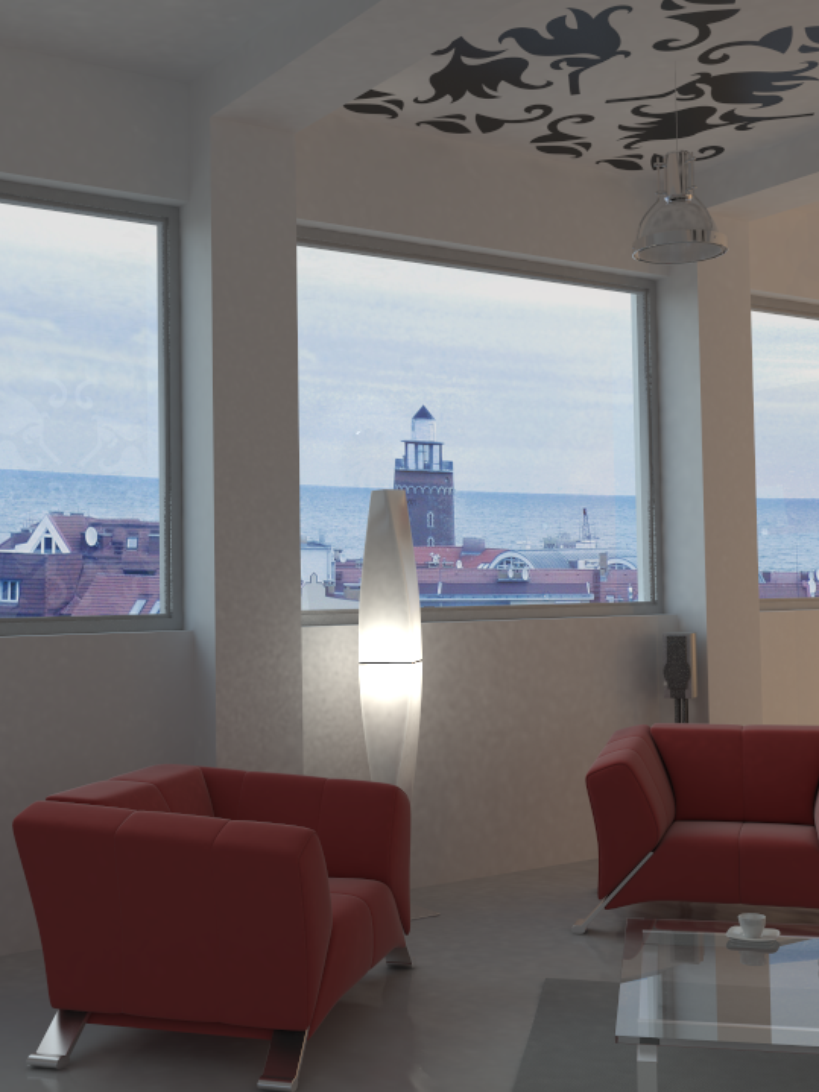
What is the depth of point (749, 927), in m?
4.018
